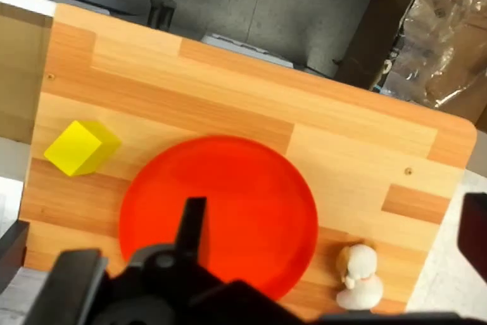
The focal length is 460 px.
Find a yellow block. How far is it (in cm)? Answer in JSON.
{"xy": [84, 146], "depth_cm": 37.7}
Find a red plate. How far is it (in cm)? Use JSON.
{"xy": [225, 168], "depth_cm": 43.4}
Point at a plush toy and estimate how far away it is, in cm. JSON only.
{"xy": [360, 297], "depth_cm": 45.7}
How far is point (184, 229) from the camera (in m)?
0.131
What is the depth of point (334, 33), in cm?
95.4
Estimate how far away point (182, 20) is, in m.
0.925
